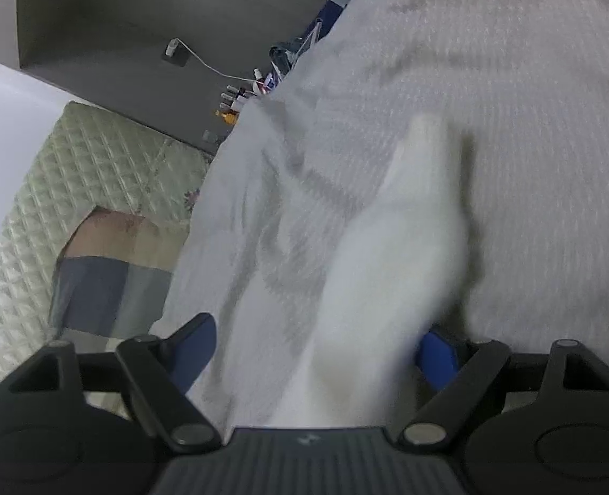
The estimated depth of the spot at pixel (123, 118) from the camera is 104.1 centimetres.
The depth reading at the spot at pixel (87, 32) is 105.0 centimetres.
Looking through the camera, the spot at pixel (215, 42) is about 118.0 centimetres away.
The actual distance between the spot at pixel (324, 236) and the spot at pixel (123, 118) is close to 104.1 centimetres.
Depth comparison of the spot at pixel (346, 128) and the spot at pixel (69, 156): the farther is the spot at pixel (69, 156).
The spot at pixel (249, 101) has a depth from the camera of 54.8 centimetres.
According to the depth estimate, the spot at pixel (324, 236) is 23.8 centimetres from the camera.
